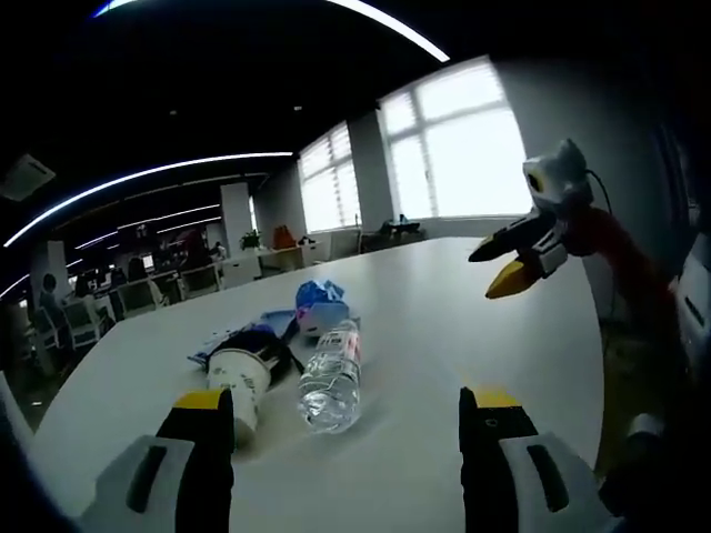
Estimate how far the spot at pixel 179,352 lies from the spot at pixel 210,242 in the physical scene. 582 cm
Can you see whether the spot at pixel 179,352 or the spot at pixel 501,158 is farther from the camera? The spot at pixel 501,158
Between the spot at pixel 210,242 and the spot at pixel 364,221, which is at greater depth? The spot at pixel 210,242
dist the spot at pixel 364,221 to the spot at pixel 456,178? 158 cm
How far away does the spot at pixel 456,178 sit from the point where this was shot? 212 cm
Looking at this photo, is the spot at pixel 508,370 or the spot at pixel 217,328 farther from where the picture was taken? The spot at pixel 217,328
